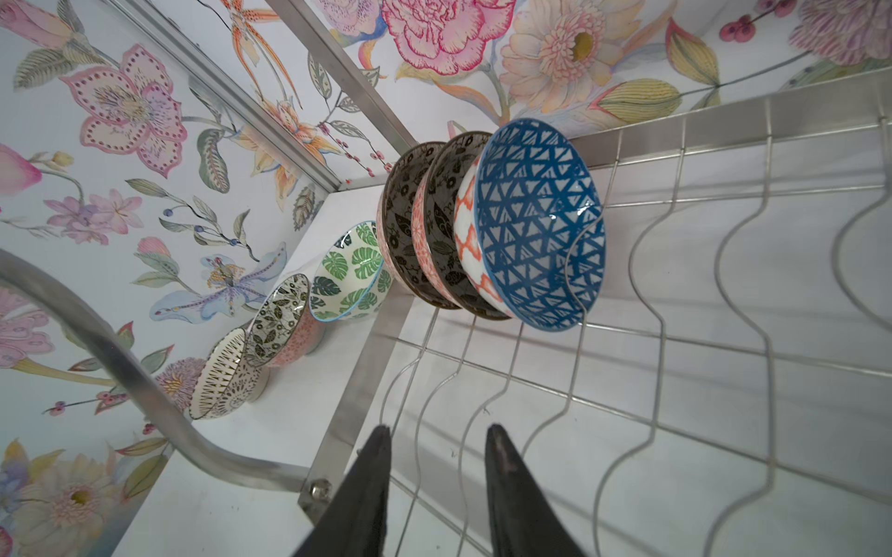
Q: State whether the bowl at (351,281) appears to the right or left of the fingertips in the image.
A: Left
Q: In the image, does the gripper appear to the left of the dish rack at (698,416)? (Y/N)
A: Y
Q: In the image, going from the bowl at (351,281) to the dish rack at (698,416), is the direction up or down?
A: Down
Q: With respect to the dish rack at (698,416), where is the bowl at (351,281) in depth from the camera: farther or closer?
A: Farther
